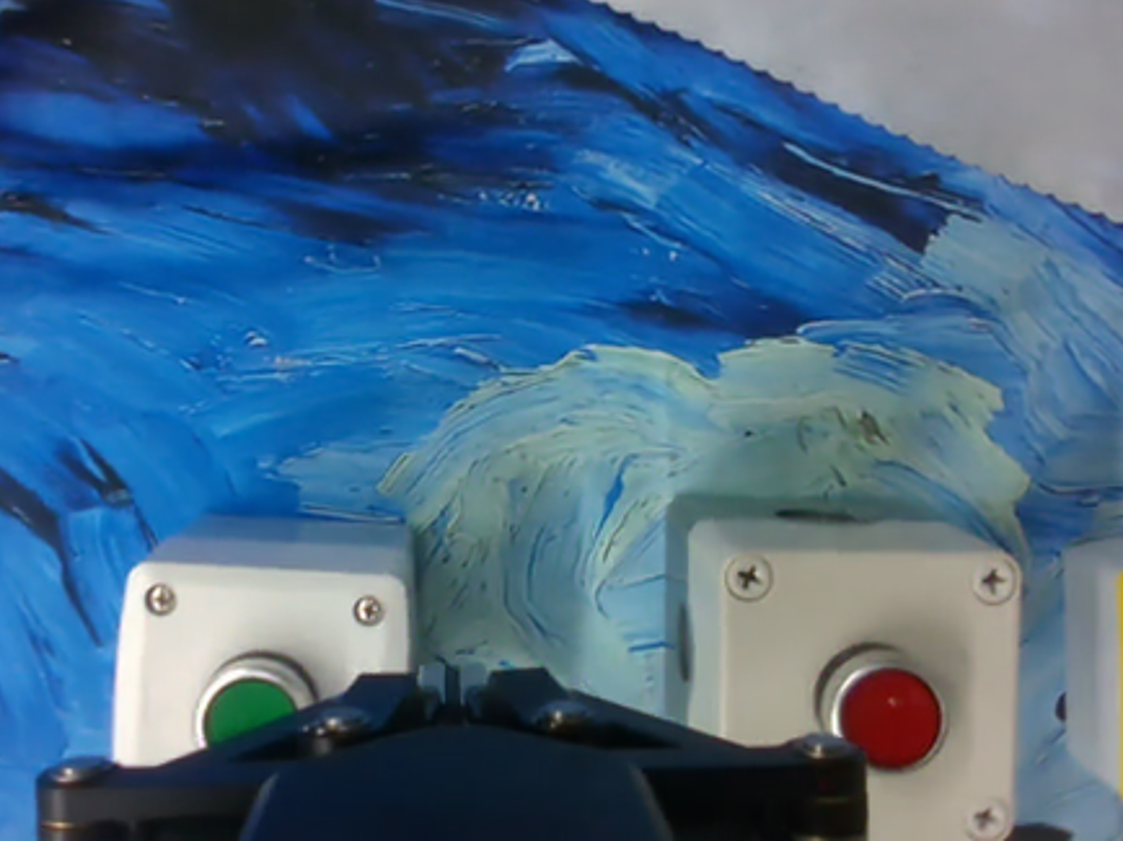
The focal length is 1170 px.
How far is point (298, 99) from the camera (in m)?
0.360
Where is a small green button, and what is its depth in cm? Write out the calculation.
Position in the image: (249, 702)
Edge pixels: (204, 722), (282, 689)
Span in pixels = √((282 − 204)² + (722 − 689)²) = 85 px
Real span ≈ 2.1 cm
Depth = focal length × real span ÷ span in pixels = 1170 × 2.1 ÷ 85 = 28.9 cm
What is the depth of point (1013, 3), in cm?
35.0
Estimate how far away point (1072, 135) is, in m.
0.360
